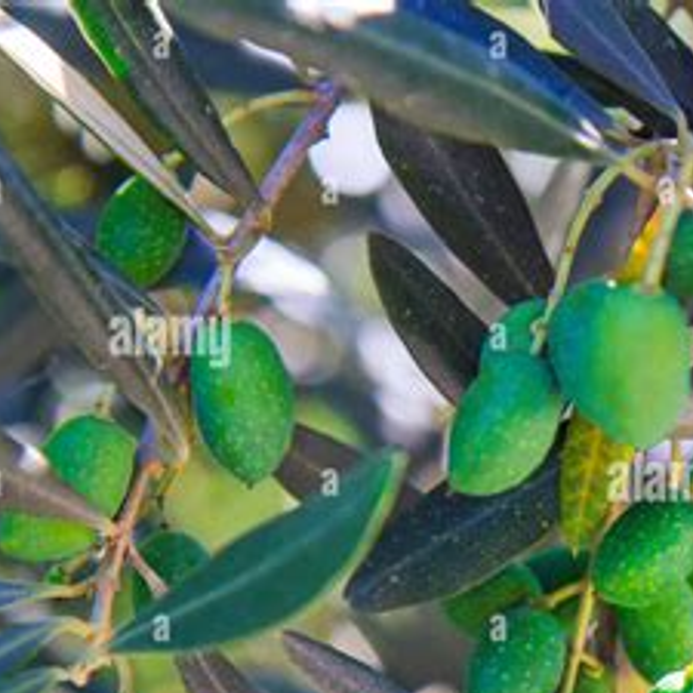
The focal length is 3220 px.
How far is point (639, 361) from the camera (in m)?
0.408
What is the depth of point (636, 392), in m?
0.408
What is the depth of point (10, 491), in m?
0.440
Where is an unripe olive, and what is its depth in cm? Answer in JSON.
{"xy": [244, 401], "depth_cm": 45.0}
